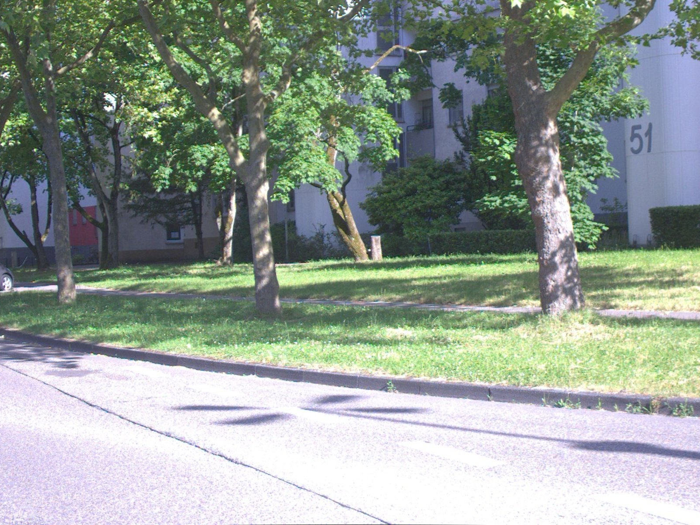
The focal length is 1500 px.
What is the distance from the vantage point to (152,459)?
10944 mm

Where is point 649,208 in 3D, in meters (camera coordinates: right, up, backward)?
(8.81, 1.56, -44.04)

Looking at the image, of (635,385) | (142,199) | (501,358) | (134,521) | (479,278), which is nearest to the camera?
(134,521)

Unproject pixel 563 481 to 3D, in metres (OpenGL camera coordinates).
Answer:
(1.32, -1.35, -9.30)

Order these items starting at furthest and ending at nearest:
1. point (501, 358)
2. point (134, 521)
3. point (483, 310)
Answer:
point (483, 310)
point (501, 358)
point (134, 521)

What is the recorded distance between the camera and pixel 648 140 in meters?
43.9

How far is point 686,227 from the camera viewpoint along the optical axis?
136ft

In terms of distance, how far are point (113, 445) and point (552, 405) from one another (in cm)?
433

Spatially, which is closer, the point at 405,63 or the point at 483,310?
the point at 483,310

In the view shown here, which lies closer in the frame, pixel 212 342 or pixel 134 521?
pixel 134 521

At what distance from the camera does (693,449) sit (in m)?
10.6

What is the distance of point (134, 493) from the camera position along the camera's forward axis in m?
9.34

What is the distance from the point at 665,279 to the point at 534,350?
40.7 feet

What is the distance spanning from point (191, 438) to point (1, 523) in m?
3.80

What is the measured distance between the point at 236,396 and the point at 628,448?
17.8 feet

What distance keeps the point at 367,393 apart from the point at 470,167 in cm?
3971

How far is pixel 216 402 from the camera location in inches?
581

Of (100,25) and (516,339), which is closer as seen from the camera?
(516,339)

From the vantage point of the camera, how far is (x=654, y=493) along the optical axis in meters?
8.84

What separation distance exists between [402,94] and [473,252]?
33.4ft

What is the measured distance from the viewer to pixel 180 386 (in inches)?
651

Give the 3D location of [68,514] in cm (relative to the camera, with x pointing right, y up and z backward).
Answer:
(-161, -144, -861)

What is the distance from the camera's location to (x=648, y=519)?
8.02m
